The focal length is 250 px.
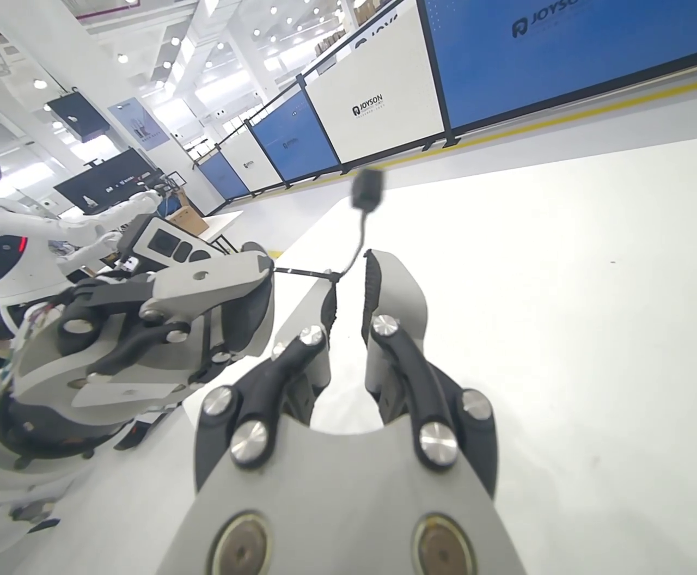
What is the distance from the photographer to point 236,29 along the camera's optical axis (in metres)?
4.118

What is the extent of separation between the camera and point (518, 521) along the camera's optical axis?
5.82 inches

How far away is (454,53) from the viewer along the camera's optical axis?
1869mm

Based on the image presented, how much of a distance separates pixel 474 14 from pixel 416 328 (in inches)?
97.97

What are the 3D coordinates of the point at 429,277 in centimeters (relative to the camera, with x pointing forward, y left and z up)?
(32.5, -8.6, -1.0)

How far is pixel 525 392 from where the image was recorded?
192 mm

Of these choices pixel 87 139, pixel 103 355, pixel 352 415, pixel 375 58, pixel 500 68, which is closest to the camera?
pixel 103 355

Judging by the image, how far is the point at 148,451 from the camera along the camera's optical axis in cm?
128.5

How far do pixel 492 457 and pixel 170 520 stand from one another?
1580mm

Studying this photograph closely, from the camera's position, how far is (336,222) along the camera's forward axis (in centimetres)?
58.4

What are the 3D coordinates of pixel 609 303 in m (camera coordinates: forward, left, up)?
(0.209, -0.211, -0.029)

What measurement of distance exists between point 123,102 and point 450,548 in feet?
16.059

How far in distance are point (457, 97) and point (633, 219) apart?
2364 millimetres

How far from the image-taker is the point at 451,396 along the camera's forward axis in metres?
0.071

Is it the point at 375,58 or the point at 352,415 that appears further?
the point at 375,58

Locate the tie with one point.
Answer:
(306, 273)

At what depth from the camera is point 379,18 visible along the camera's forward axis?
1962 millimetres

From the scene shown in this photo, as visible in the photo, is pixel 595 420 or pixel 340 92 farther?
pixel 340 92
